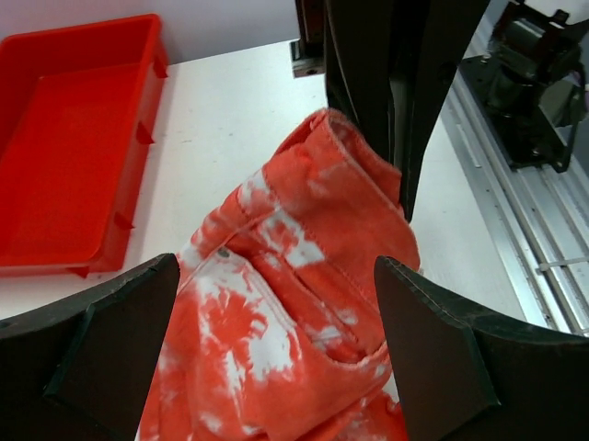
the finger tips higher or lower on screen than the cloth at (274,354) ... higher
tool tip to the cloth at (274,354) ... 10.2 centimeters
